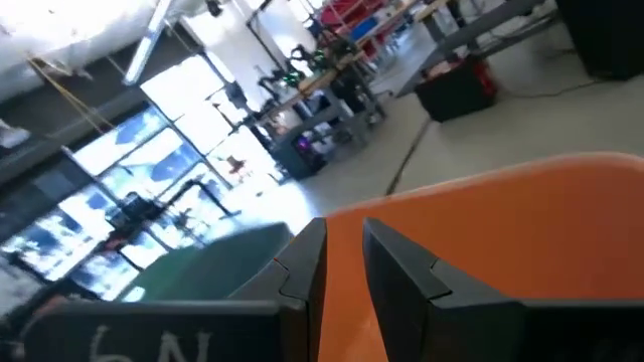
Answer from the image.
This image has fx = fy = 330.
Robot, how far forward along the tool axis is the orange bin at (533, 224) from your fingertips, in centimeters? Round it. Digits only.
8
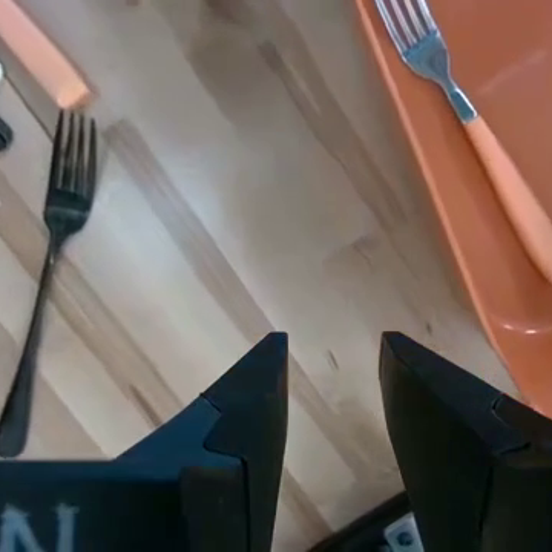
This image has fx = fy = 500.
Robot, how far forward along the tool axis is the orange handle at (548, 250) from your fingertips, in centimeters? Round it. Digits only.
17
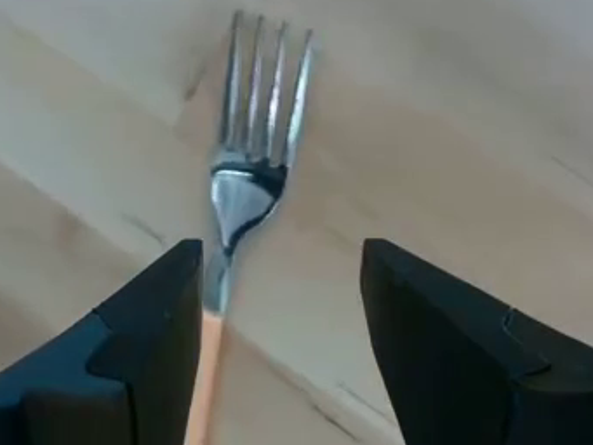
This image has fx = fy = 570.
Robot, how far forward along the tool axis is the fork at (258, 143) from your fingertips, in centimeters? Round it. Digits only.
7
